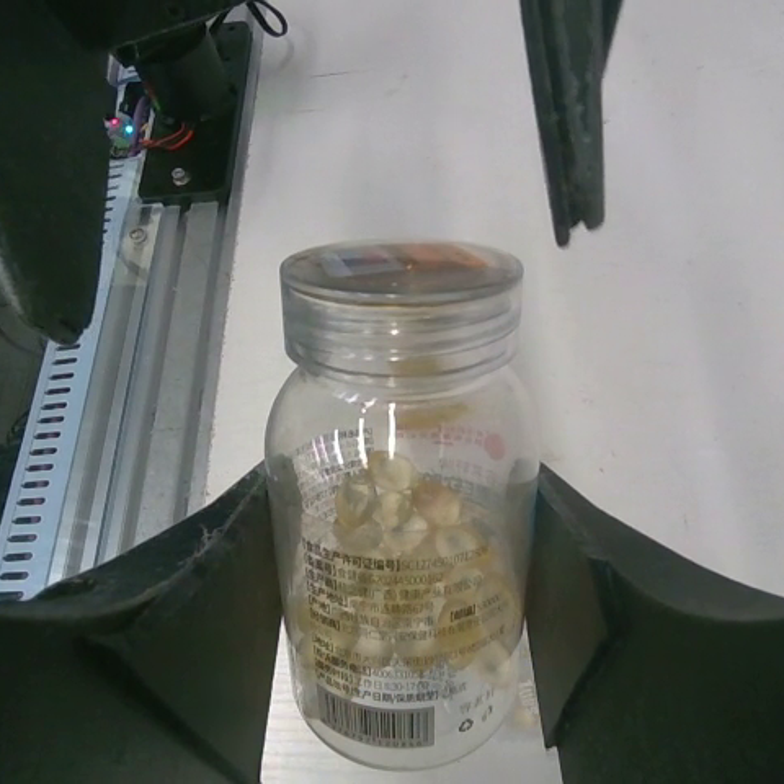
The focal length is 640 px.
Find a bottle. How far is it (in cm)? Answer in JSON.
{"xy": [400, 440], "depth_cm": 9.6}
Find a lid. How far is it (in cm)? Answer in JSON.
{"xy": [389, 311], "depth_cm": 8.9}
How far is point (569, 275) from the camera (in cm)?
41.1
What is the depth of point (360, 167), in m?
0.471
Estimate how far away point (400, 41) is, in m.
0.529
